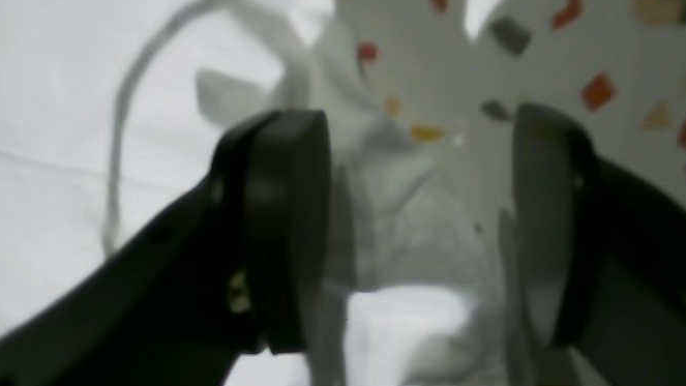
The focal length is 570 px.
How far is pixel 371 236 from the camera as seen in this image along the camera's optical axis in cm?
15.4

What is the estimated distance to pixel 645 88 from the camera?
13.3 cm

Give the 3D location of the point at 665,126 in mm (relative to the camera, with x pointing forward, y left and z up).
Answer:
(134, -82, 17)

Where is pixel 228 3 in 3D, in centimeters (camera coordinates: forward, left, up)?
(14.2, 2.8, 4.7)

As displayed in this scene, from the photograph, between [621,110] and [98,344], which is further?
[621,110]

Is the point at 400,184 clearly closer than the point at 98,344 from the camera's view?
No

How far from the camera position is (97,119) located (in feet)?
0.529

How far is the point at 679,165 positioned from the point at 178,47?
0.132 m

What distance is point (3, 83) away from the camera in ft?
0.537

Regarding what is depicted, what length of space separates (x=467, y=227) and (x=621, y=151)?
4.5 centimetres

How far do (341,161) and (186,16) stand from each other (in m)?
0.053

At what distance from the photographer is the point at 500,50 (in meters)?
0.136

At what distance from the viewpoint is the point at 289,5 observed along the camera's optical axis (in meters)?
0.140

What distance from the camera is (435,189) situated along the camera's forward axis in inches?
5.95

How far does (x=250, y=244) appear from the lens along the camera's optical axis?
3.44 inches

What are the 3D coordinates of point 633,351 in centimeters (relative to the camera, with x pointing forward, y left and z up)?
(7.3, -3.9, -2.1)

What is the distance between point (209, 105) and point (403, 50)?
5.2 cm

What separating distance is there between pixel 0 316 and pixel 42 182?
50 mm

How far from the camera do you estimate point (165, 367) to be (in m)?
0.075

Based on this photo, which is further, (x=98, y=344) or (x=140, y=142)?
(x=140, y=142)

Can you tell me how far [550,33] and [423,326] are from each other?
8.3 cm
